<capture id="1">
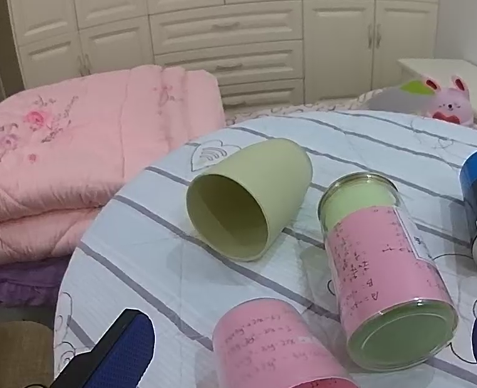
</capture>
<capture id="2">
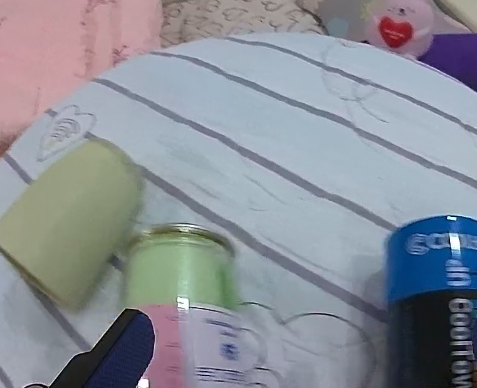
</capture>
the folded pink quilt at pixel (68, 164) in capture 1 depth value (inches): 33
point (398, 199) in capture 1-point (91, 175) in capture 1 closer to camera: point (398, 199) in capture 1
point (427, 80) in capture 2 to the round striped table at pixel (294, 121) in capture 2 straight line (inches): 6
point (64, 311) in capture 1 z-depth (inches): 11
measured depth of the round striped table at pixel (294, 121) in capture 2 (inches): 12
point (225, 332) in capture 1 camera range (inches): 8
